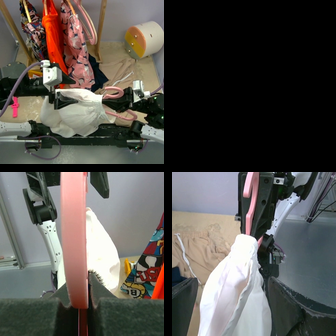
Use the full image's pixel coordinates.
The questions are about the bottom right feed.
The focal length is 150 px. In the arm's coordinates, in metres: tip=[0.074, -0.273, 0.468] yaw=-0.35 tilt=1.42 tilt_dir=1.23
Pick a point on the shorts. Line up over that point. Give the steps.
Shorts: pixel (236, 288)
Where the gripper would land: (233, 288)
Offset right in the picture ≈ 0.003 m
Offset up in the picture ≈ 0.001 m
Picture right, in the arm's axes = (cos(yaw), sin(yaw)) = (cos(-0.35), sin(-0.35)) = (0.939, -0.343)
Picture up, in the arm's axes = (-sin(yaw), cos(yaw)) = (0.343, 0.939)
Move = offset right × picture right + offset up × picture up = 0.003 × (0.939, -0.343) + 0.001 × (0.343, 0.939) = (0.003, 0.000) m
New position = tip + move = (0.074, -0.273) + (0.003, 0.000) = (0.077, -0.273) m
Distance to move = √(0.003² + 0.000²) = 0.003 m
Lined up before moving (within 0.02 m)? 0.003 < 0.02, so yes
